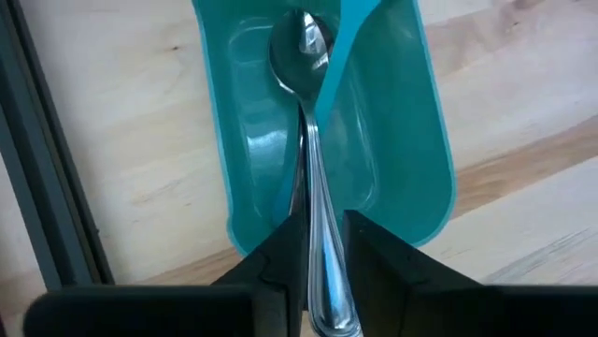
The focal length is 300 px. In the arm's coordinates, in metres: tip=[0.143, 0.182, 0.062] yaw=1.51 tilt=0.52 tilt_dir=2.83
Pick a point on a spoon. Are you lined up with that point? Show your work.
Spoon: at (313, 168)
Where the gripper would land: (321, 223)
Error right in the image ≈ -0.001 m
Error up in the image ≈ 0.024 m
Image right, in the arm's axes = (cos(yaw), sin(yaw)) = (cos(1.51), sin(1.51)) = (0.061, 0.998)
Image up, in the arm's axes = (-sin(yaw), cos(yaw)) = (-0.998, 0.061)
Move = error right × image right + error up × image up = -0.001 × (0.061, 0.998) + 0.024 × (-0.998, 0.061) = (-0.024, 0.000) m
Goal = tip + move = (0.143, 0.182) + (-0.024, 0.000) = (0.119, 0.182) m
Distance to move = √((-0.024)² + 0.000²) = 0.024 m
Lined up (within 0.02 m)? 0.024 ≥ 0.02, so no
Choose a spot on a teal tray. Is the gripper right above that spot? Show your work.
Teal tray: at (425, 140)
Where the gripper would land: (321, 223)
Error right in the image ≈ 0.056 m
Error up in the image ≈ 0.039 m
Image right, in the arm's axes = (cos(yaw), sin(yaw)) = (cos(1.51), sin(1.51)) = (0.061, 0.998)
Image up, in the arm's axes = (-sin(yaw), cos(yaw)) = (-0.998, 0.061)
Move = error right × image right + error up × image up = 0.056 × (0.061, 0.998) + 0.039 × (-0.998, 0.061) = (-0.036, 0.058) m
Goal = tip + move = (0.143, 0.182) + (-0.036, 0.058) = (0.107, 0.240) m
Distance to move = √((-0.036)² + 0.058²) = 0.068 m
Lined up (within 0.02 m)? 0.068 ≥ 0.02, so no
